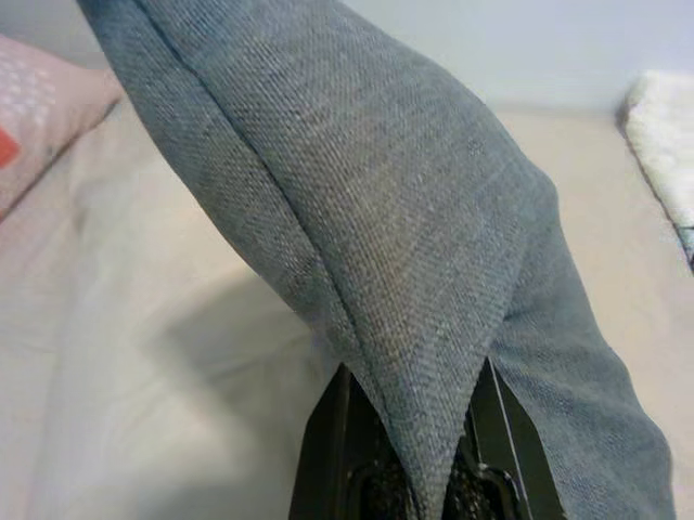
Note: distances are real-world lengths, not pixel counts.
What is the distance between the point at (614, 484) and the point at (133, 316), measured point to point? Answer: 12.5 in
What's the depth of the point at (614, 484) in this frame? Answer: 4.4 in
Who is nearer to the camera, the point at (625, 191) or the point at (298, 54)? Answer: the point at (298, 54)
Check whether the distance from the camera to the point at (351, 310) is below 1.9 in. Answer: nope
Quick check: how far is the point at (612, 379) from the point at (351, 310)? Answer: 4.1 in
